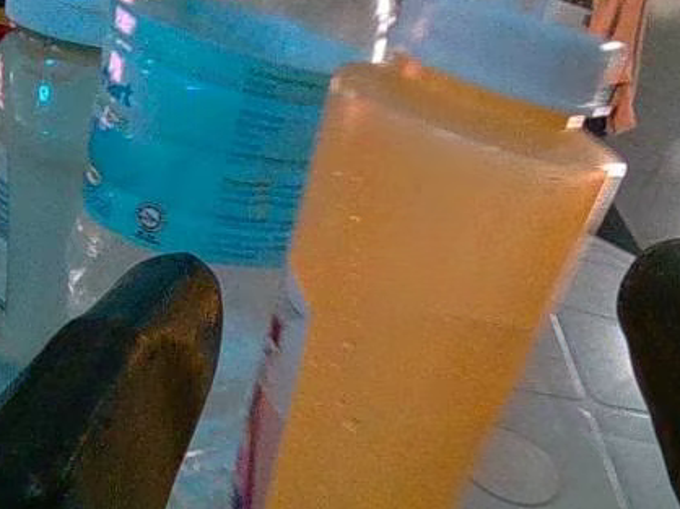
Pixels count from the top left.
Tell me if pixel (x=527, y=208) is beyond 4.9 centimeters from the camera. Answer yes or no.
yes

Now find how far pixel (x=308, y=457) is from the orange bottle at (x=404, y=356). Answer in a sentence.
The straight-line distance between the orange bottle at (x=404, y=356) and pixel (x=308, y=457) is 2.9 centimeters.

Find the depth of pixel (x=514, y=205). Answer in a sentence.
Pixel (x=514, y=205) sits 9.3 centimeters from the camera.

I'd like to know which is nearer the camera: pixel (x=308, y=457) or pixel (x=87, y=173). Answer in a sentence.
Checking pixel (x=308, y=457) against pixel (x=87, y=173), the one with less depth is pixel (x=308, y=457).

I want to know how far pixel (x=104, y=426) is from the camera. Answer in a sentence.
Along the camera's viewing axis, pixel (x=104, y=426) is 6.4 centimeters out.

